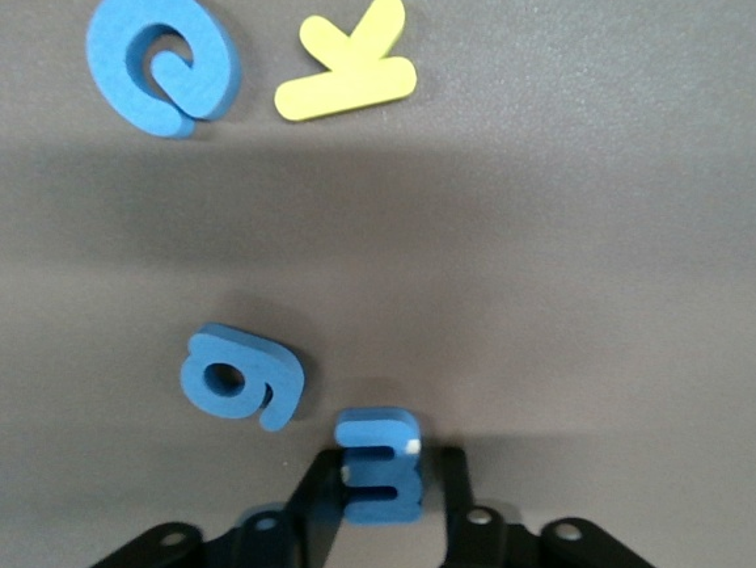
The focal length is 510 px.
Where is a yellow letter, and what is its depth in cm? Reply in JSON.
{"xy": [349, 60], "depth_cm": 11.5}
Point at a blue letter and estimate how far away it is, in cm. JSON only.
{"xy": [378, 465], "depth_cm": 14.6}
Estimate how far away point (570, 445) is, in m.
0.153
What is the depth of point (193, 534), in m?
0.111
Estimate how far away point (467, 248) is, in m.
0.135
